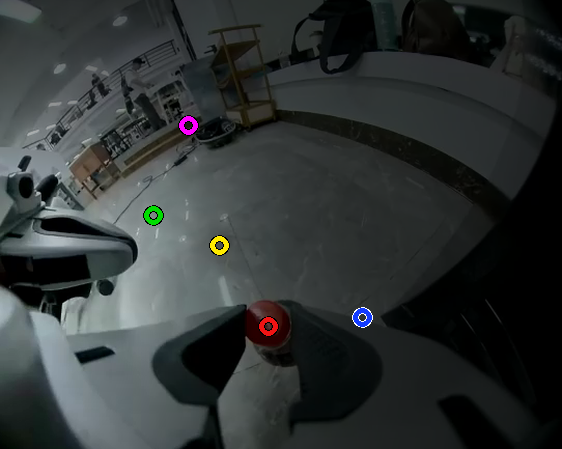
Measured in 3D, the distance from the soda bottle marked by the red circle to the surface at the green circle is 841 mm.
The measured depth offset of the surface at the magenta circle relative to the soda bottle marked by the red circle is 1891 mm.
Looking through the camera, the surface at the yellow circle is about 425 mm away.
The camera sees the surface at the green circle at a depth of 641 mm.
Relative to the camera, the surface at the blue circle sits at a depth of 245 mm.
